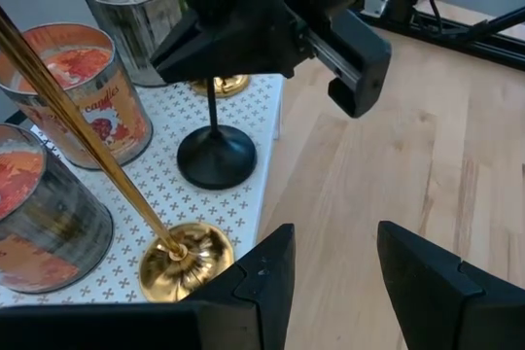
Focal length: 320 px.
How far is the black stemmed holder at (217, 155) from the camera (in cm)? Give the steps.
True span: about 5.7 cm
Edges: (177, 160), (232, 126)
Span in the image = sqrt((232 - 177)^2 + (160 - 126)^2) = 65 px
Distance from the camera = focal length * true span / span in the image = 320 * 5.7 / 65 = 28.1 cm
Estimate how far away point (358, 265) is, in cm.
38.7
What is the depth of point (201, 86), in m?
0.331
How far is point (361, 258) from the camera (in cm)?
39.3
